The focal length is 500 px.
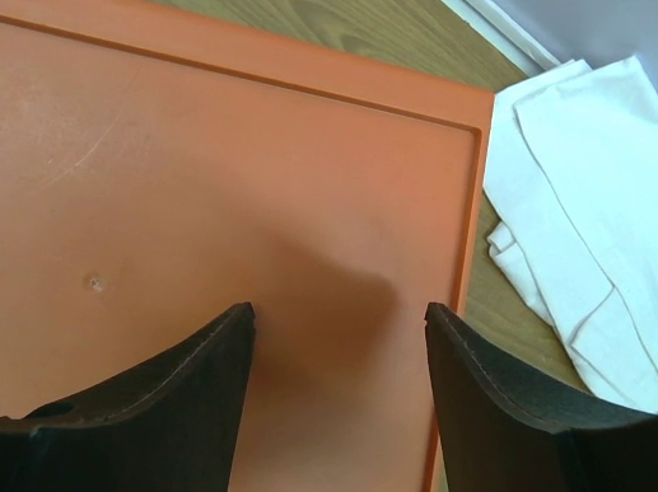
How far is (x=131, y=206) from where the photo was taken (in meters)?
0.141

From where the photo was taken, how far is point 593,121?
1.087 ft

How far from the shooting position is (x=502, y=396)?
0.079m

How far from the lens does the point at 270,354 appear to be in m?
0.152

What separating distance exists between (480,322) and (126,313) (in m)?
0.251

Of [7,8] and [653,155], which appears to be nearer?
[7,8]

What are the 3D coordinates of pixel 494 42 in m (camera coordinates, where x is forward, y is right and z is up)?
(0.340, 0.115, 0.141)

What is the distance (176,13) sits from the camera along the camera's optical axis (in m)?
0.139

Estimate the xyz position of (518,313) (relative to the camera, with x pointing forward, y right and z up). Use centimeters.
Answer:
(34.0, 13.2, -4.7)

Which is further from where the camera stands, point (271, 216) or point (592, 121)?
point (592, 121)

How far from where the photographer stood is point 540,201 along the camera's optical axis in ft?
1.089

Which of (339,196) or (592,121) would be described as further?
(592,121)

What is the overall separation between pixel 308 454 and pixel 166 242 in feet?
0.255

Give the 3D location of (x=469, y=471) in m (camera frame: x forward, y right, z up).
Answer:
(0.094, 0.027, -0.044)

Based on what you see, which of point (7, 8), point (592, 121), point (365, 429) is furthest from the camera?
point (592, 121)

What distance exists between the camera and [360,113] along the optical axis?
0.153 meters

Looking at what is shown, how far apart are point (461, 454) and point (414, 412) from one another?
6.2 centimetres

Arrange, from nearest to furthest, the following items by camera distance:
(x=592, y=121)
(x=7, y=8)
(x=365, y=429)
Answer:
(x=7, y=8) → (x=365, y=429) → (x=592, y=121)

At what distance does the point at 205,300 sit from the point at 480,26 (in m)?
0.291

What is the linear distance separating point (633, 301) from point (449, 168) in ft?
0.844

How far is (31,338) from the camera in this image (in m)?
0.138

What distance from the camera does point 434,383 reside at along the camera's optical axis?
0.132m
